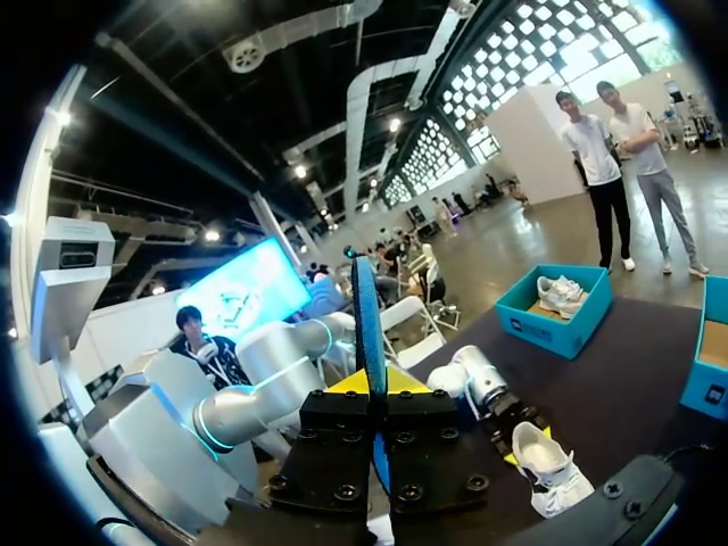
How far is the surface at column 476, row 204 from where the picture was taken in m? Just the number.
7.33
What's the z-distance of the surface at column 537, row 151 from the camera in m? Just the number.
4.15
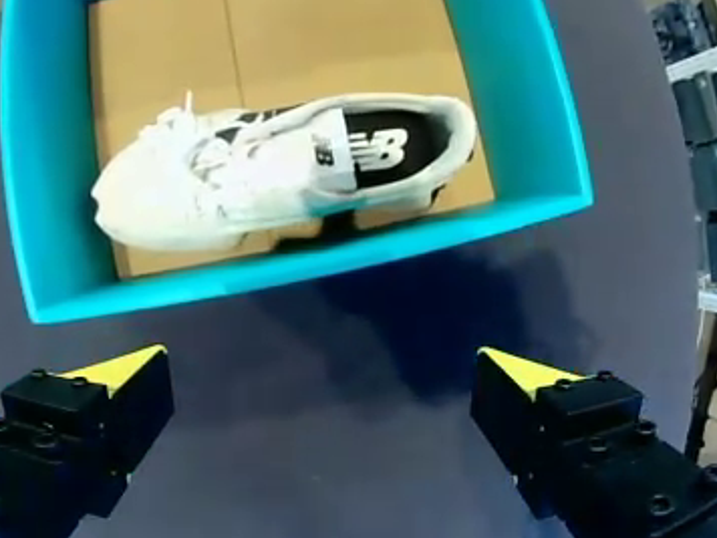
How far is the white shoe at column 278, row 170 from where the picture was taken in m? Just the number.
0.25
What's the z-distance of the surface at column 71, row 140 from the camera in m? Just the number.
0.28
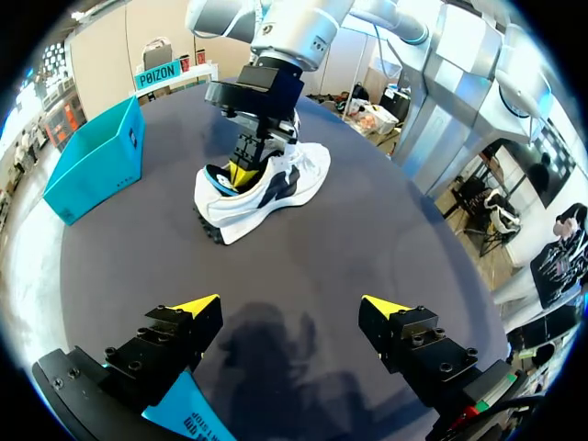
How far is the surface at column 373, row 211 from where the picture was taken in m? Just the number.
0.38
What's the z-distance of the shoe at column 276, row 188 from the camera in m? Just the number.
0.30
